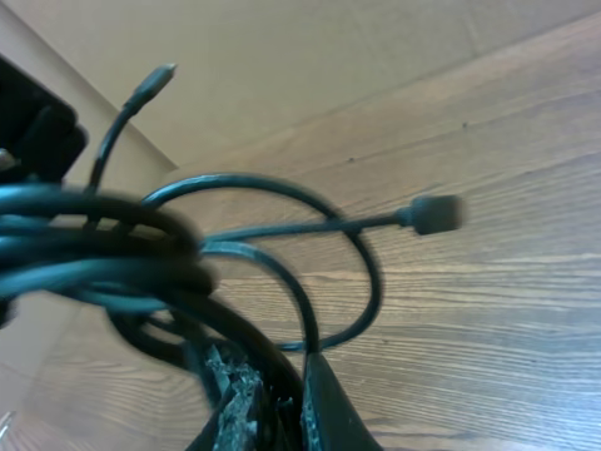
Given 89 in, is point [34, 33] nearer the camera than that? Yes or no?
yes
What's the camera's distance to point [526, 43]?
22.7 in
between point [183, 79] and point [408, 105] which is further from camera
point [183, 79]
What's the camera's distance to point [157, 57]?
32.9 in
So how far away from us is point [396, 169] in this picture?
22.7 in
